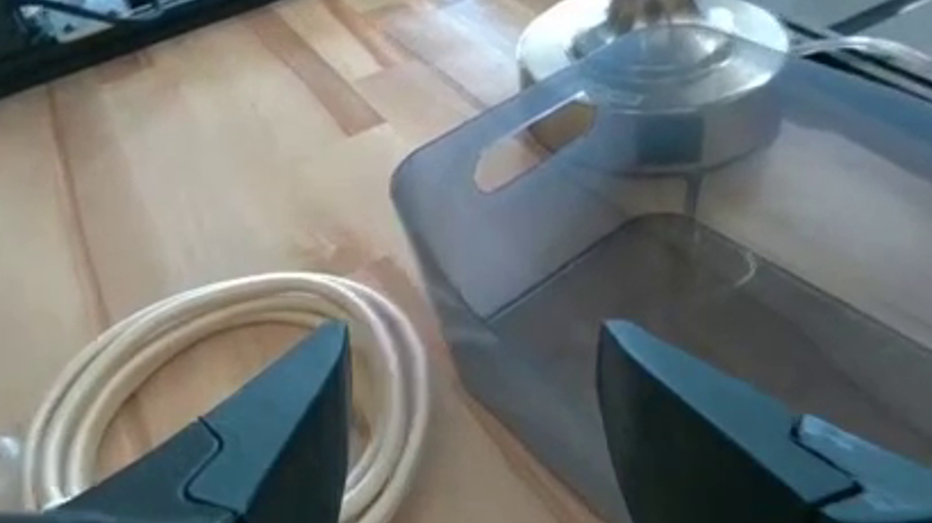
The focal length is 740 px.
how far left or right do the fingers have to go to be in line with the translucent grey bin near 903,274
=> 17.0cm right, approximately.
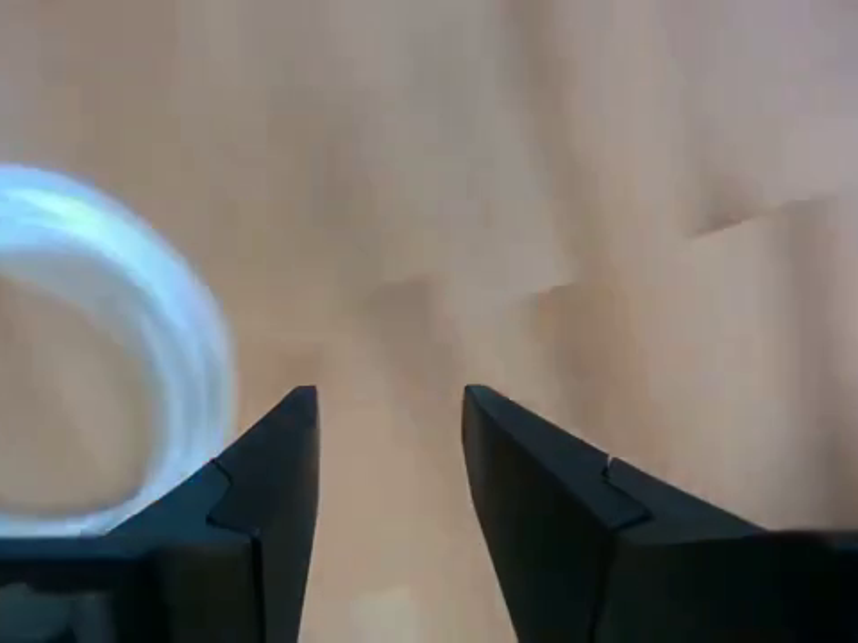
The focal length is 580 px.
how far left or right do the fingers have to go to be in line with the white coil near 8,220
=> 11.6cm left, approximately.
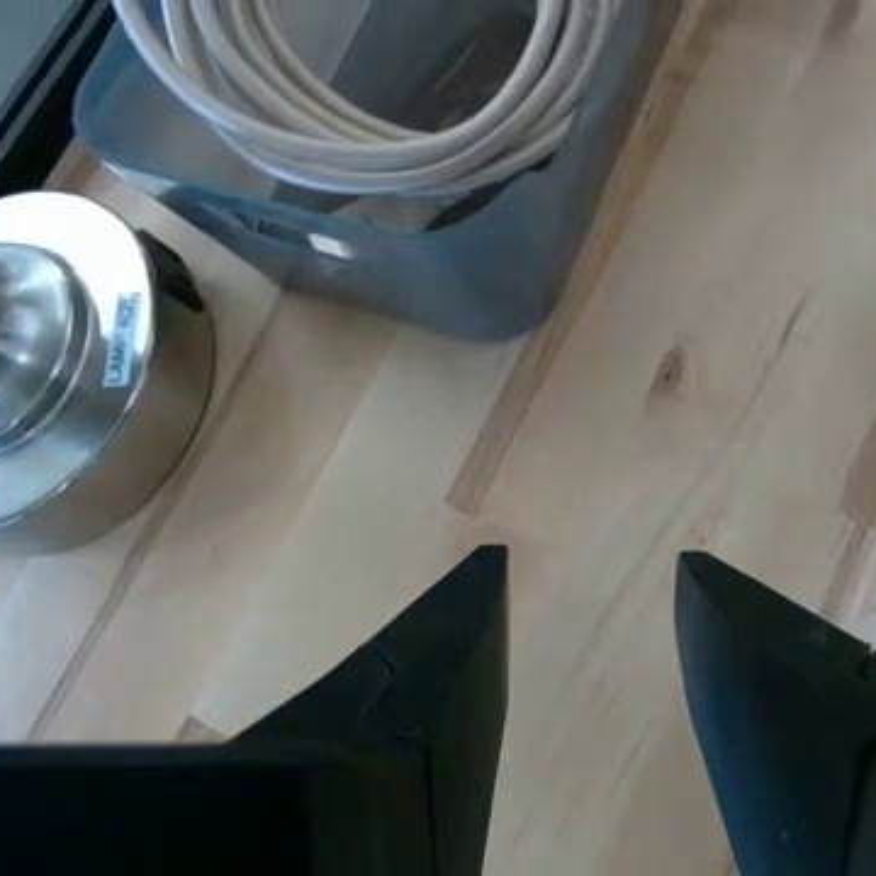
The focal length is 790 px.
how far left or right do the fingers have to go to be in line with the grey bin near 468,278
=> 2.5cm left, approximately.
